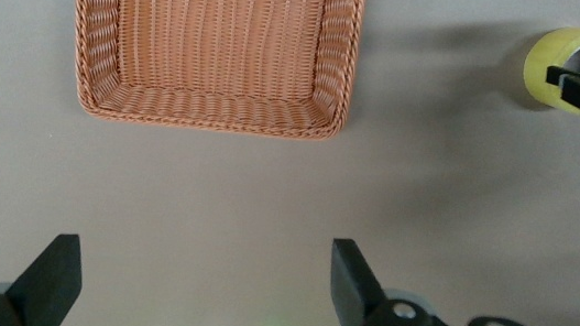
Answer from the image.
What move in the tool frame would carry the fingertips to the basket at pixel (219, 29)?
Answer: 0.4 in left / 4.8 in up / 16.7 in forward.
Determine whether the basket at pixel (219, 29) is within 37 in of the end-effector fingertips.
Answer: Yes.
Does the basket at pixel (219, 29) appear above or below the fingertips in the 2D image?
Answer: Above.
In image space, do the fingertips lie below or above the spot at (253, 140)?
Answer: Below.
